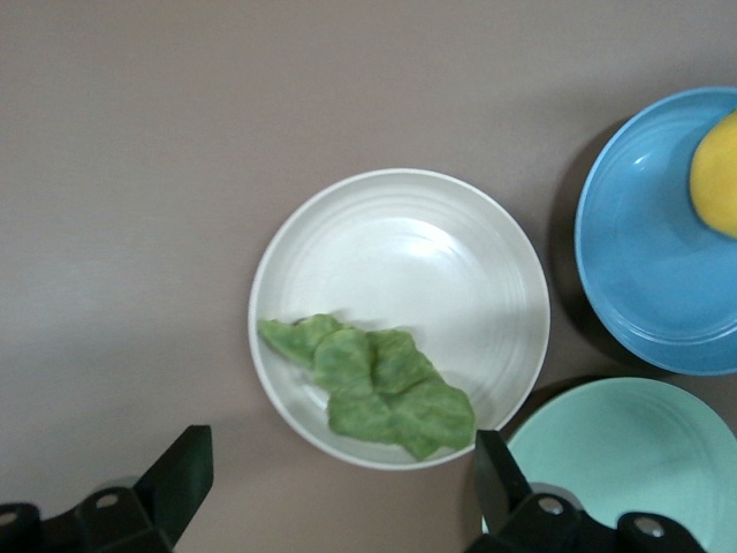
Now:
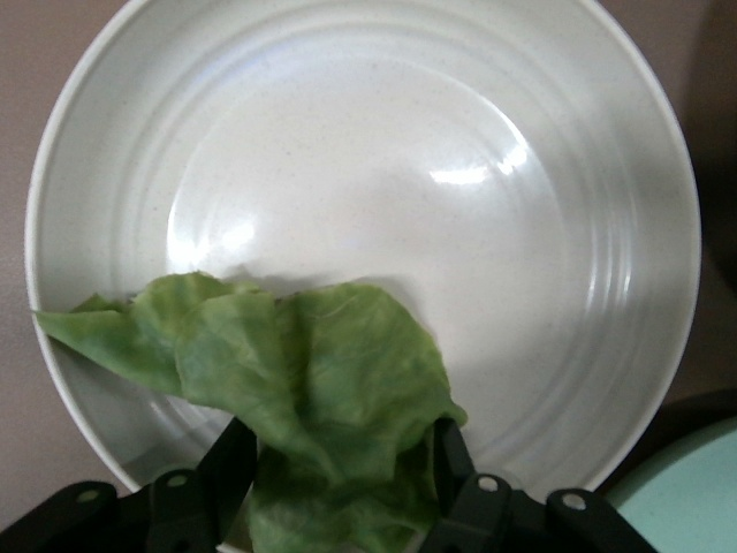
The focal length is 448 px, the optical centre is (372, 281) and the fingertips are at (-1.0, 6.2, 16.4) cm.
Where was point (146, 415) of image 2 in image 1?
[292, 374]
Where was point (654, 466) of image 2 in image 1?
[529, 416]
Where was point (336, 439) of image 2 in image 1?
[388, 397]
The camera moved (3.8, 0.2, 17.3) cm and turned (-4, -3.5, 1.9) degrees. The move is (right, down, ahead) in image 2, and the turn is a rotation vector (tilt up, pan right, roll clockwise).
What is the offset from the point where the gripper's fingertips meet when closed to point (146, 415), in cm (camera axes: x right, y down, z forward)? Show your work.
Same point in image 1: (292, 374)
Lens distortion: small
Corrected for the turn = (292, 374) rotated by (4, 3.5, -1.9) degrees = (323, 343)
Parallax in x = 323 - 146 = 177 px
Pixels from centre = 323 - 372 = -49 px
Depth = (focal length × move right - pixels from centre × move ahead) / parallax = (448 × 3.8 - (-49) × 17.3) / 177 = (1702.4 - (-847.7)) / 177 = 2550.1 / 177 = 14.4 cm
Right of the camera = (x - centre x) × depth / focal length = (146 - 372) × 14.4 / 448 = -7.3 cm
Down from the camera = (y - centre y) × depth / focal length = (415 - 281) × 14.4 / 448 = 4.3 cm
From the fingertips = (right, down, depth) - fingertips = (-7.3, 4.3, 14.4) - (-1.0, 6.2, 16.4) = (-6.3, -1.9, -2.0) cm
Is that point where the fingertips would close? no
